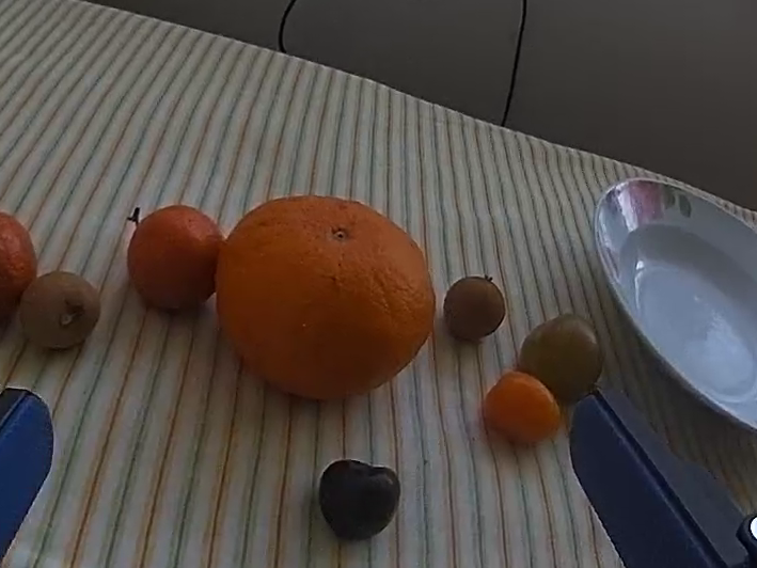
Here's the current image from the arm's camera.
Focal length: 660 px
- To stop the greenish fruit at (x=562, y=356) from being pushed sideways into the big orange at (x=324, y=295), which side of the greenish fruit at (x=562, y=356) should a stopper go on, right or left, as the camera sees it?
= left
- To push the dark fruit at (x=359, y=498) away from the greenish fruit at (x=562, y=356), which side of the dark fruit at (x=359, y=498) does my hand go on, right or left, from the camera's view?
= right
